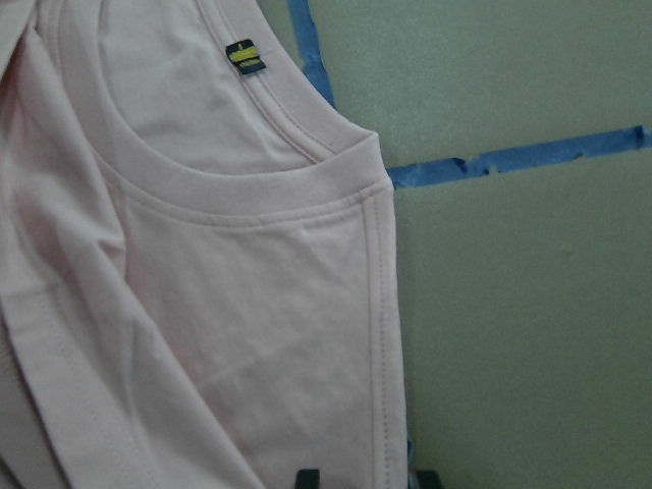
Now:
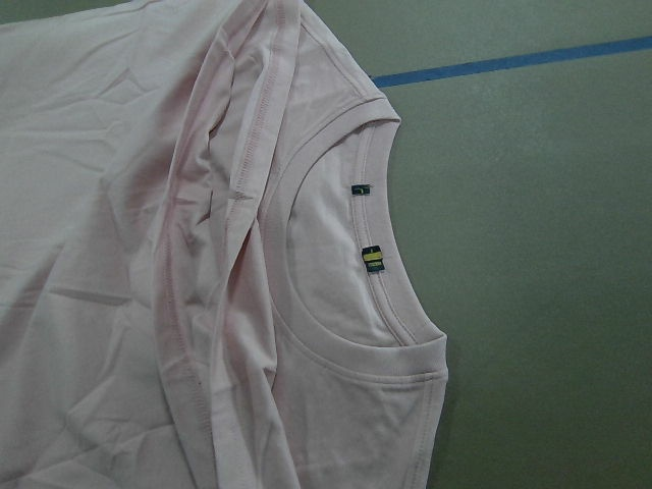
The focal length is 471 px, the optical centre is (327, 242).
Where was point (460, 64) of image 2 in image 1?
out of view
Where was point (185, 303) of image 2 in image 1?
out of view
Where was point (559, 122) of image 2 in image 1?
out of view
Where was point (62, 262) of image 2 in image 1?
out of view
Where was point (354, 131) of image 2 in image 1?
out of view
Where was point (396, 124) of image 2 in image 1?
out of view
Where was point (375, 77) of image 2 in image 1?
out of view
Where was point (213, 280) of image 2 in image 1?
out of view
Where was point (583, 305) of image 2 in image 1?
out of view
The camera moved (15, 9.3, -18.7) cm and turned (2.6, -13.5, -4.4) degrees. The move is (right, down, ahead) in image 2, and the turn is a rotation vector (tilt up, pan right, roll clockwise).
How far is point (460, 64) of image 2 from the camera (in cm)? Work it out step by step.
In image 1: out of view, so can't triangulate
Estimated depth ≈ 33.9 cm
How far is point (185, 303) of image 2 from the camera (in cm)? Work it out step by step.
In image 1: out of view, so can't triangulate
Estimated depth ≈ 30.9 cm
